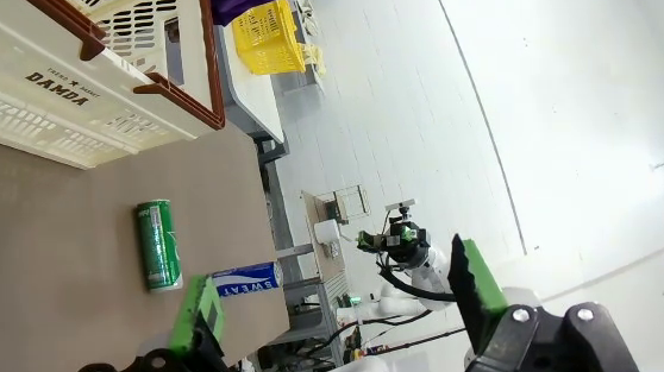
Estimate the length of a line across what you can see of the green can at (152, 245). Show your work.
Real span ~ 5.3 cm
Edges: (140, 248), (176, 242)
Apparent span = sqrt((176 - 140)**2 + (248 - 242)**2) = 36 px
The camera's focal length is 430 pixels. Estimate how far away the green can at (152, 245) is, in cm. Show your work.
Depth = focal length * real span / apparent span = 430 * 5.3 / 36 = 63.3 cm
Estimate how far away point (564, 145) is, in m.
3.836
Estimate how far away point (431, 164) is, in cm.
426.3
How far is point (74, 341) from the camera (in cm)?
40.3
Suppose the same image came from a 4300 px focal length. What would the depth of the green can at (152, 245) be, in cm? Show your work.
Depth = focal length * real span / apparent span = 4300 * 5.3 / 36 = 633.1 cm
